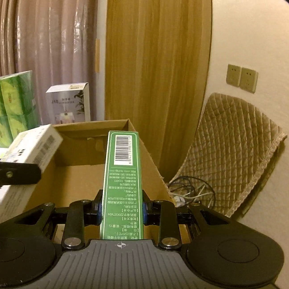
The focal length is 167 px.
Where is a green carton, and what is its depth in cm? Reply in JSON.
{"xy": [121, 177], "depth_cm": 11.9}
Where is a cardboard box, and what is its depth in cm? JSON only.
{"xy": [148, 172], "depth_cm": 28.0}
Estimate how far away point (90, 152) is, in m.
0.438
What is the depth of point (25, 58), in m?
1.119
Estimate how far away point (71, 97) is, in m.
0.508
